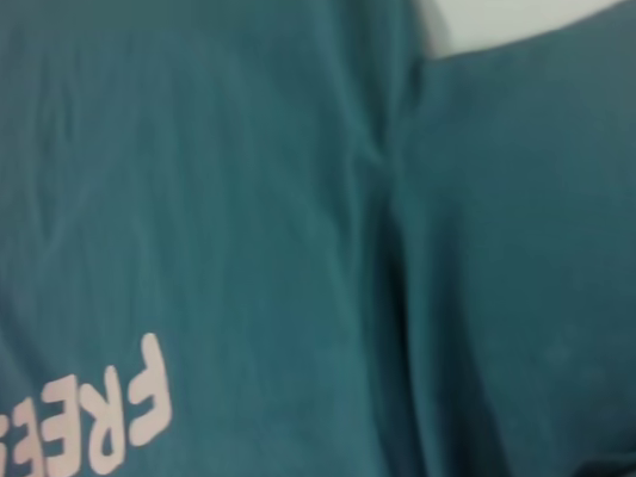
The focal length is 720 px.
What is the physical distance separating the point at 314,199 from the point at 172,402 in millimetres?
119

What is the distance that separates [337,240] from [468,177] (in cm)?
5.6

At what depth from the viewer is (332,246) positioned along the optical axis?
0.889 feet

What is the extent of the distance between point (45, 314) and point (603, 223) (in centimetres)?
32.1

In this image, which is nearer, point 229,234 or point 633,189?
point 633,189

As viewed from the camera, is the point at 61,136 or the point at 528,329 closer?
the point at 528,329

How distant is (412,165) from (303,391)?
9.2cm

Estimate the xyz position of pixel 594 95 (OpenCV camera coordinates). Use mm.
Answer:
(82, -42, 215)

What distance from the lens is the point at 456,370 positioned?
0.759ft

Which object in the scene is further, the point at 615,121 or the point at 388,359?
the point at 388,359

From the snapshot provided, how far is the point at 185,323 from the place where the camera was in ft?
1.082

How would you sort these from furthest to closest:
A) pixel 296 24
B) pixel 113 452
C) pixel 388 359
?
pixel 113 452 → pixel 296 24 → pixel 388 359

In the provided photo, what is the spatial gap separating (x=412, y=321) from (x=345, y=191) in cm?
5.8

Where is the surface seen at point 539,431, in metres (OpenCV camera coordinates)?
(0.065, 0.057, 0.212)

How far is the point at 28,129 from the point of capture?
46.6 centimetres

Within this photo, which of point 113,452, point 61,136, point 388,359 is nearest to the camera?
point 388,359

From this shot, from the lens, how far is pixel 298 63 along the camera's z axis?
303 mm

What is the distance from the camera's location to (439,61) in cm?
25.4

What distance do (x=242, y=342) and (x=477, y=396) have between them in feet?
0.362

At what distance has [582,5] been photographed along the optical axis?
0.733 feet

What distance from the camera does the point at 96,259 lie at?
0.390 meters

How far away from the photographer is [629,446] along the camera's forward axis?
0.195 meters

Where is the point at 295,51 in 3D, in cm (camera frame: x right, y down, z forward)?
(-0.9, -7.9, 30.5)
